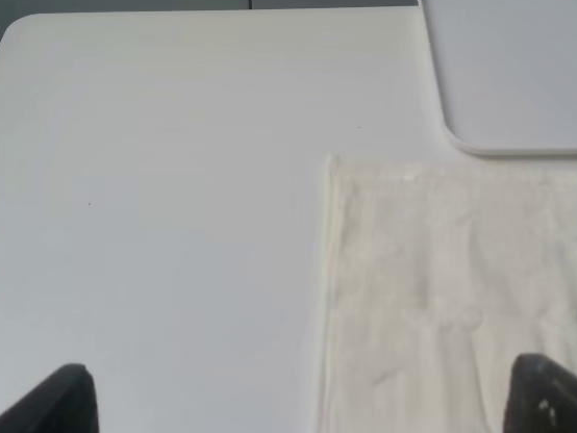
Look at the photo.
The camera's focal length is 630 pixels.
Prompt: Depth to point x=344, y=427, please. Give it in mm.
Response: The depth is 371 millimetres.

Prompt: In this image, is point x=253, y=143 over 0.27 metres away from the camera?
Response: Yes.

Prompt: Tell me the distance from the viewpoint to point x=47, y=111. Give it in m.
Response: Looks like 0.552 metres.

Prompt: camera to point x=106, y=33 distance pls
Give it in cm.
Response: Its depth is about 62.3 centimetres.

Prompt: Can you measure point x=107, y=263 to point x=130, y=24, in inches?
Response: roughly 11.5 inches

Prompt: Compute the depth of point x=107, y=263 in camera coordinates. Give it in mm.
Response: Roughly 448 millimetres.

